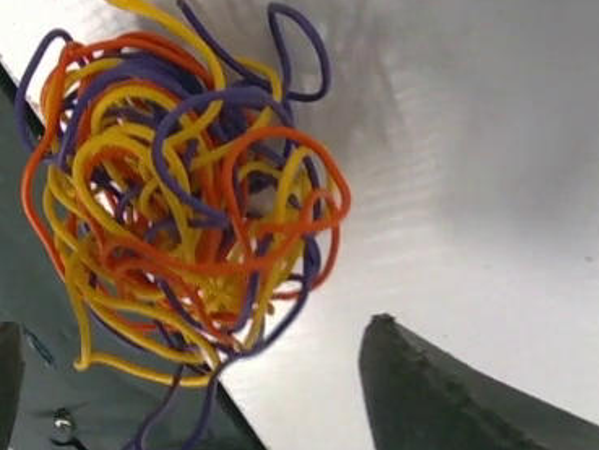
Q: does point column 562, row 379 sit further than 30 centimeters away from the lens
(a) Yes
(b) No
A: (b)
Q: Order point column 2, row 151 and point column 448, row 73 by distance to the camera: which is closest?
(a) point column 448, row 73
(b) point column 2, row 151
A: (a)
Q: Is the camera closer to point column 314, row 411 than to point column 573, row 195?
(a) Yes
(b) No
A: (b)
Q: Let me know whether point column 101, row 169 is farther from the camera than 25 centimeters.
(a) No
(b) Yes
A: (a)
Q: So is point column 396, row 143 further from the camera than 30 centimeters, would you say?
(a) No
(b) Yes
A: (a)
